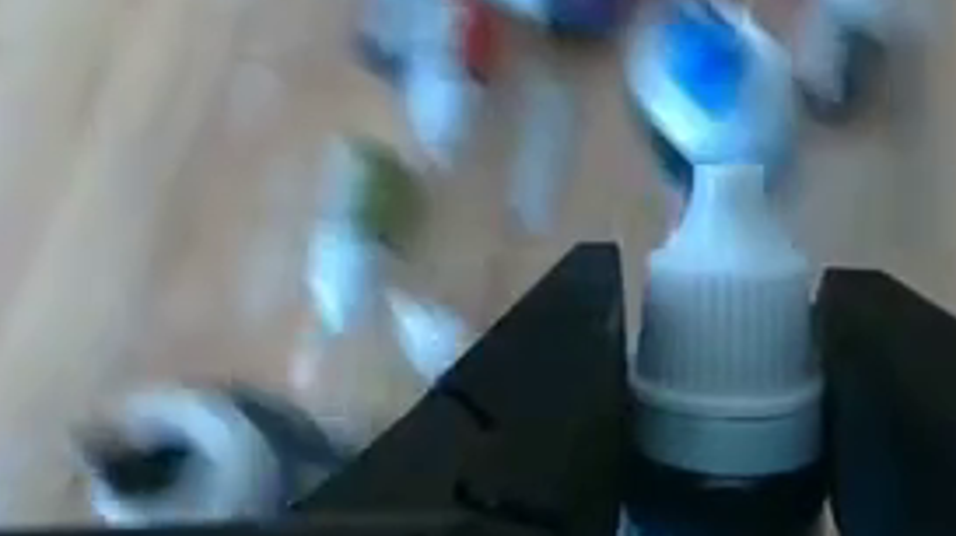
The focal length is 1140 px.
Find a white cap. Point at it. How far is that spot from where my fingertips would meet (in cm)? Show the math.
Where the fingertips would meet: at (737, 308), depth ≈ 11.0 cm
White cap: at (730, 387), depth ≈ 9.0 cm
Forward = object depth - fingertip depth = 9.0 - 11.0 = -2.0 cm
Right of the fingertips ≈ -0.2 cm
Down from the fingertips ≈ 0.3 cm
Distance = √(forward² + right² + down²) = √((-2.0)² + (-0.2)² + 0.3²) = 2.0 cm
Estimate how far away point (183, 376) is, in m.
0.32
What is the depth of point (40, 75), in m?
0.36
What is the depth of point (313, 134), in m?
0.34
